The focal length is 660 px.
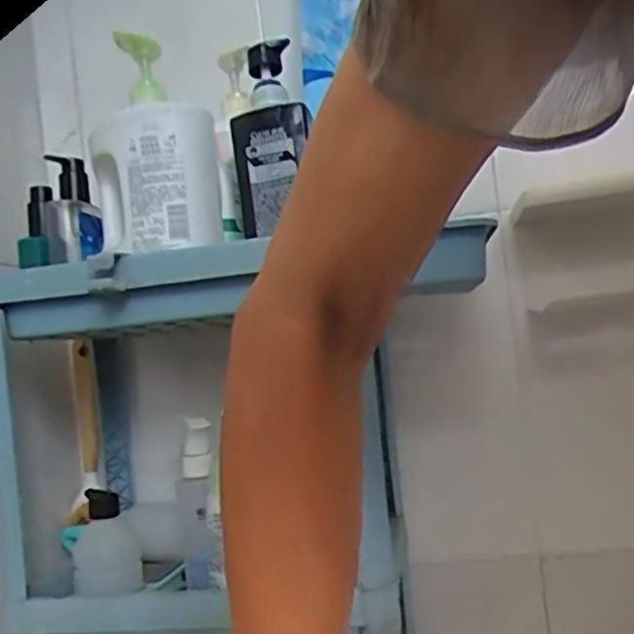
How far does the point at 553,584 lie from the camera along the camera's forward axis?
74.7 cm

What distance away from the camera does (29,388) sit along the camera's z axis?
0.755 meters

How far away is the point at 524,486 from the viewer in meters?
0.757

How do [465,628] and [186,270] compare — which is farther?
[465,628]

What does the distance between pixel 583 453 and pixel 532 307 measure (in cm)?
18.0

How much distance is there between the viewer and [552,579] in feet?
2.453

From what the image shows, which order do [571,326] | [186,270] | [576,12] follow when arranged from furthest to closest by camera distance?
1. [571,326]
2. [186,270]
3. [576,12]

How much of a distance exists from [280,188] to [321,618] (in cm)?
40.1

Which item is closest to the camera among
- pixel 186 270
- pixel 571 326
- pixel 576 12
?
pixel 576 12

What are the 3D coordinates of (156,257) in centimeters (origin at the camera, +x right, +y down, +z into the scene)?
(-14.1, -5.2, 57.4)

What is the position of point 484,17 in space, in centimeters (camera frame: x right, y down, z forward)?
(5.7, -10.1, 22.5)

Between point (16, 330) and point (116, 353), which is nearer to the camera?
point (16, 330)

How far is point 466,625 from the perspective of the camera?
0.730 metres

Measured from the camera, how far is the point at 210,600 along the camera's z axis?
0.574 metres

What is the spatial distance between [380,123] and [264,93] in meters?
0.379

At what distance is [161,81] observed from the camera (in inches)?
27.01

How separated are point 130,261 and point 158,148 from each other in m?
0.121

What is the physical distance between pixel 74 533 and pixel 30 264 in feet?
1.128

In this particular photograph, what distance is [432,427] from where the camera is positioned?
0.775 meters

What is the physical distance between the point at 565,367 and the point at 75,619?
565mm

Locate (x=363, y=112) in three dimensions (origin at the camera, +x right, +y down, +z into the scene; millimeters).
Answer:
(20, -86, 278)

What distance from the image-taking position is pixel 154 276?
56.1 cm
